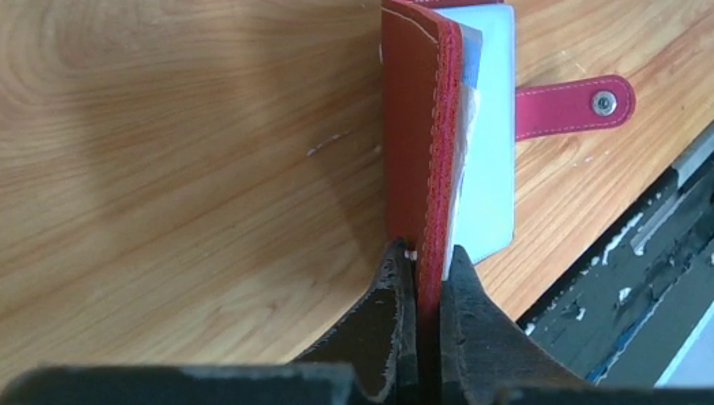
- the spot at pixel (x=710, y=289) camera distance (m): 0.38
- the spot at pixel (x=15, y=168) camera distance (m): 0.14
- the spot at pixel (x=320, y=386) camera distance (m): 0.03
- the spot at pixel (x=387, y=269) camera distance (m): 0.12
